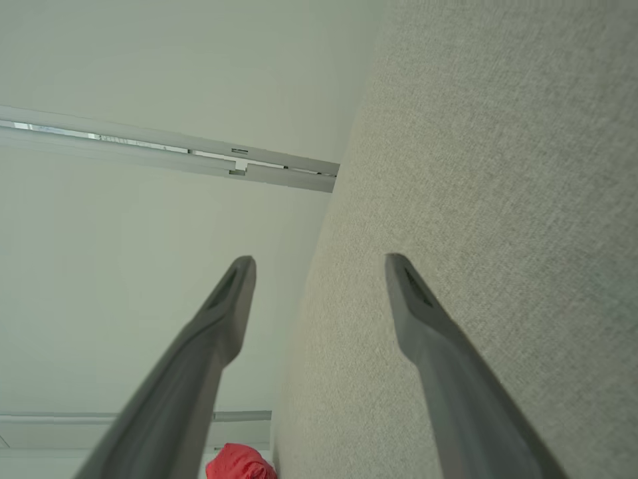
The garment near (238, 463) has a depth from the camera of 0.538 m.
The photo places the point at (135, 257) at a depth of 0.794 m.
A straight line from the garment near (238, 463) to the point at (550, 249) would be 0.592 m long.
